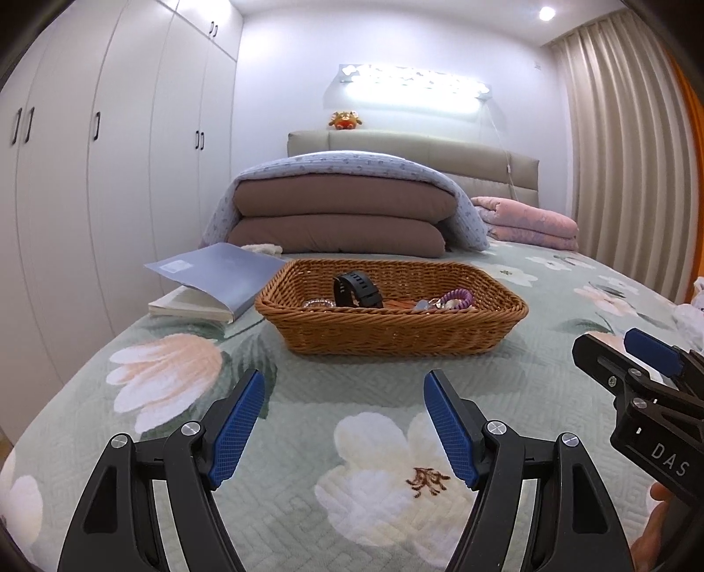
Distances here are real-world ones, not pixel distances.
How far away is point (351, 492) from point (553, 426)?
0.181m

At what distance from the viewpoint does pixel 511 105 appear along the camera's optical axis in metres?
1.472

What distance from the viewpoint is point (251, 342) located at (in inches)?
11.85

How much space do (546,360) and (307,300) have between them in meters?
0.338

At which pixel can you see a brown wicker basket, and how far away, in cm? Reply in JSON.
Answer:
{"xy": [396, 334], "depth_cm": 25.3}

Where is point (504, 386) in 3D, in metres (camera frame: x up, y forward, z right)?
(-0.085, 0.227, 0.156)

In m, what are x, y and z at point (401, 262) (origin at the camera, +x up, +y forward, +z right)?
(0.058, 0.399, 0.082)

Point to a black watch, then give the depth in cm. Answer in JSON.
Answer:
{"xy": [356, 290], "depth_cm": 26.3}

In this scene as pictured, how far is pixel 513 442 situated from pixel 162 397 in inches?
10.55

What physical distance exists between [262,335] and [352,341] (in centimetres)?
11.9

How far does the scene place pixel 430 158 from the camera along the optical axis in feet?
5.187

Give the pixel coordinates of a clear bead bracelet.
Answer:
(317, 303)

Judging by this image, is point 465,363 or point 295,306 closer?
point 465,363

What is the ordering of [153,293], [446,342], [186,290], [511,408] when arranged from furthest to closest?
[153,293] > [186,290] > [446,342] > [511,408]

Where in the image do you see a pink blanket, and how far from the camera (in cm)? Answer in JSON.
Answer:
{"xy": [528, 219], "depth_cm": 113.9}

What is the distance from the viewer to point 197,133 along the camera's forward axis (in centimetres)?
127.9

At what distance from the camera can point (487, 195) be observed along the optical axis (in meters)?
1.619

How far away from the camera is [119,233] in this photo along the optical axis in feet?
2.762

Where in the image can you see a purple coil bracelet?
[461,298]

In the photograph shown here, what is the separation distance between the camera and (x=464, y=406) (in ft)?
0.281

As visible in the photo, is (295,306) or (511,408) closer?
(511,408)

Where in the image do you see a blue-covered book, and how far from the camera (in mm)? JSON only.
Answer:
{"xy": [211, 281], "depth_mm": 373}

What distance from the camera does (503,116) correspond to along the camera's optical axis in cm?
152.9
